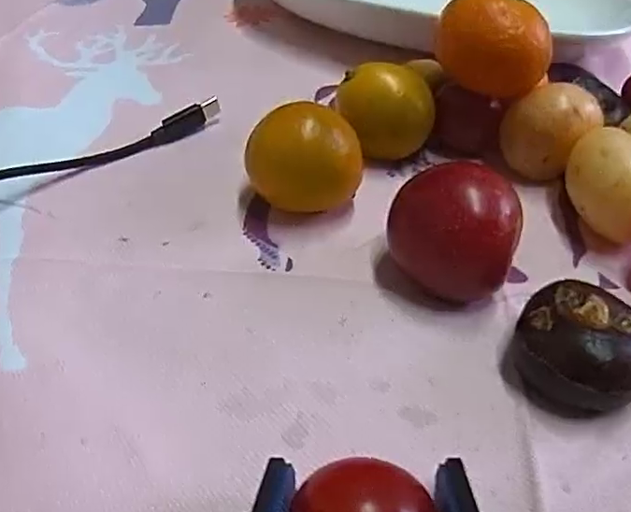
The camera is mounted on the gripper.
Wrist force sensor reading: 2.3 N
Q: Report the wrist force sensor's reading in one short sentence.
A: The wrist force sensor reads 2.3 N.
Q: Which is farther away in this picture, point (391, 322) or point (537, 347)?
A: Point (391, 322) is the more distant one.
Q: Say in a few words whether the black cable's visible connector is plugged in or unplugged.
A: Unplugged
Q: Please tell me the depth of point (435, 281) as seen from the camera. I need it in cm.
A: The camera is 15.8 centimeters from point (435, 281).
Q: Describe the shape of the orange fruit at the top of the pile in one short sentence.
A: It is round and slightly flattened.
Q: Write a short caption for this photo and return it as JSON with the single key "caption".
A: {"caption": "Colorful round produce and a black cable on a patterned tablecloth, seen from above a gripper."}
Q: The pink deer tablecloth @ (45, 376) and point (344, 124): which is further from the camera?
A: That's point (344, 124).
